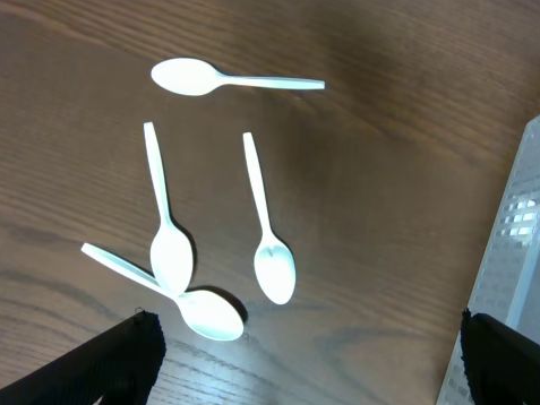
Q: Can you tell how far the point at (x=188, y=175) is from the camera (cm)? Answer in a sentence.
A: Measured from the camera, the point at (x=188, y=175) is 36.8 cm away.
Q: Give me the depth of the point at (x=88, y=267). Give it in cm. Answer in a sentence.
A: Measured from the camera, the point at (x=88, y=267) is 35.8 cm away.
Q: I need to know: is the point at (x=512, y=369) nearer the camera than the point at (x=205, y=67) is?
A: yes
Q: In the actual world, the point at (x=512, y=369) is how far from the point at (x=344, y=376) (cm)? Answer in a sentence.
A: Measured point to point, the point at (x=512, y=369) and the point at (x=344, y=376) are 30.5 cm apart.
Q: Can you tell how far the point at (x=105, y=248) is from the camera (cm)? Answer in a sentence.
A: From the viewpoint of this photo, the point at (x=105, y=248) is 36.0 cm away.
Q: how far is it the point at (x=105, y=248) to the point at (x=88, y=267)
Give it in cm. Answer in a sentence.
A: The straight-line distance between the point at (x=105, y=248) and the point at (x=88, y=267) is 2.3 cm.
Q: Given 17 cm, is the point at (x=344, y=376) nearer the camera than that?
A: no
